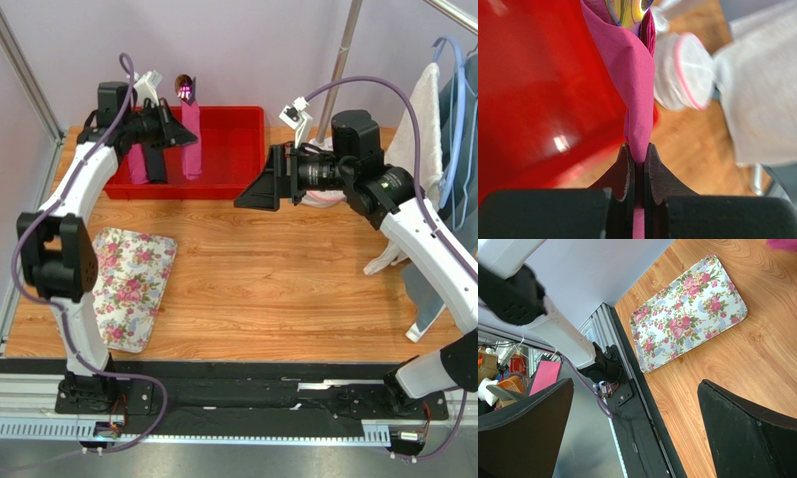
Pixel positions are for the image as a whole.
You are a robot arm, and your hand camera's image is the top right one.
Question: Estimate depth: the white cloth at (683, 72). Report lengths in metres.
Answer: 0.412

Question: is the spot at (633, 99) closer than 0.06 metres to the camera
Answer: no

